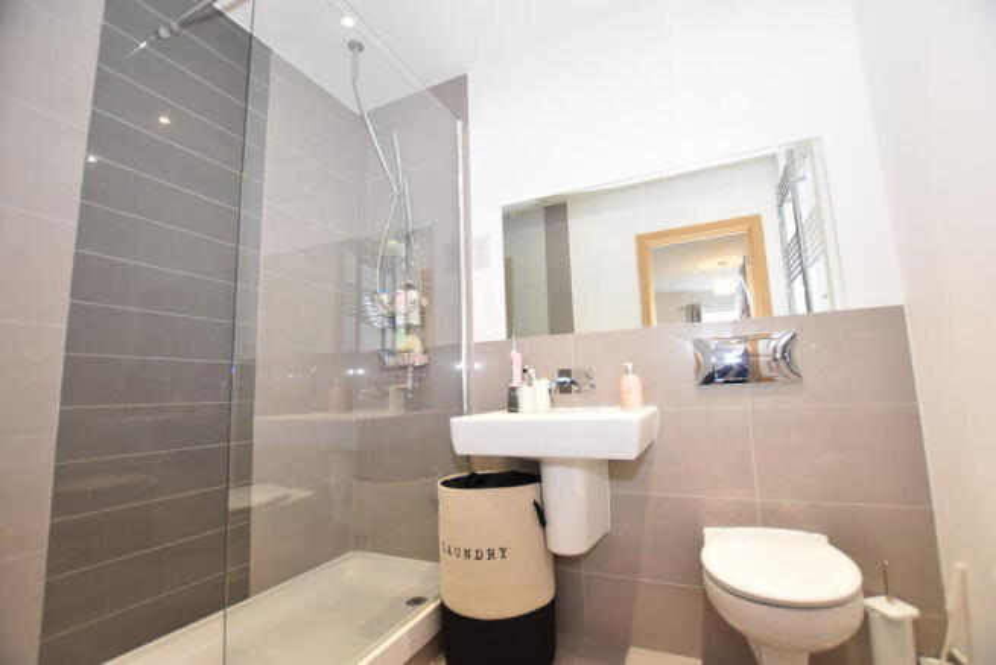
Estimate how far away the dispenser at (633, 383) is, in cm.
145.0
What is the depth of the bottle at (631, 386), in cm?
145.0
